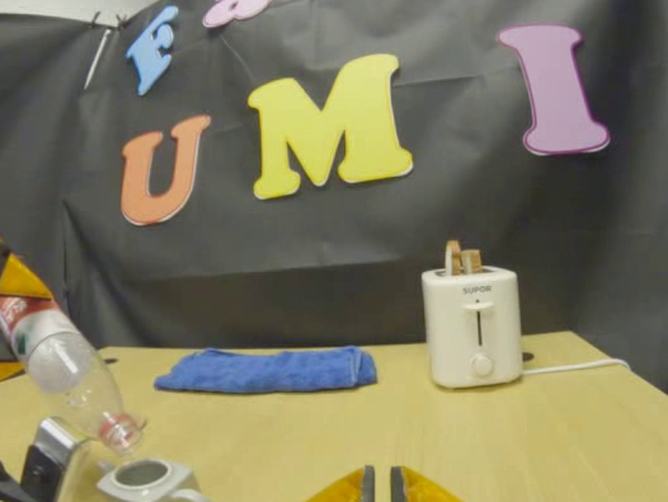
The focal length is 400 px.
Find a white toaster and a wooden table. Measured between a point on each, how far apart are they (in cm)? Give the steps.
White toaster: pixel (473, 324), depth ≈ 48.4 cm
Wooden table: pixel (587, 461), depth ≈ 27.4 cm
Offset in the image plane ≈ 12.7 cm
Depth offset = 48.4 − 27.4 = 21.0 cm
Total distance = √(offset in the image plane² + depth offset²) = √(12.7² + 21.0²) = 24.5 cm
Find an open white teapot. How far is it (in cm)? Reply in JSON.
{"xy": [155, 500], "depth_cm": 17.8}
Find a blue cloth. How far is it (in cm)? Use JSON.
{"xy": [269, 370], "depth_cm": 59.1}
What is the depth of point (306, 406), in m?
0.482
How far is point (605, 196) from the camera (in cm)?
59.1
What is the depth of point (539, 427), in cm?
35.8
